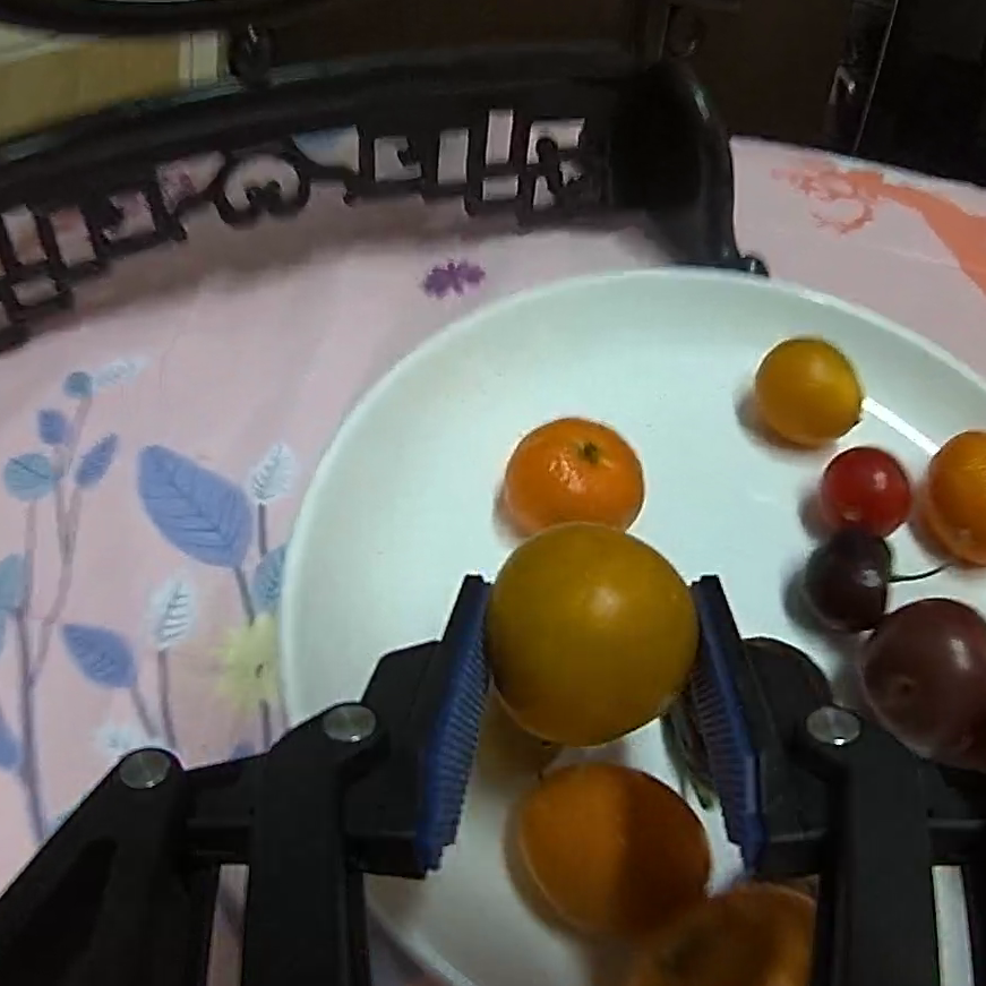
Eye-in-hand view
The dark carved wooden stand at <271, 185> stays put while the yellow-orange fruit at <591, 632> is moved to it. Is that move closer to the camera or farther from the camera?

farther

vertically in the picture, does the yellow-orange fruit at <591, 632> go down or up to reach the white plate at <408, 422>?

up

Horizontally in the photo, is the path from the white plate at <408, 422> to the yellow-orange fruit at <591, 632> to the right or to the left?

right

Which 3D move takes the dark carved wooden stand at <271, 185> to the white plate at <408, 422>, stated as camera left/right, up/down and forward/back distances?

right: 69mm, down: 90mm, back: 43mm

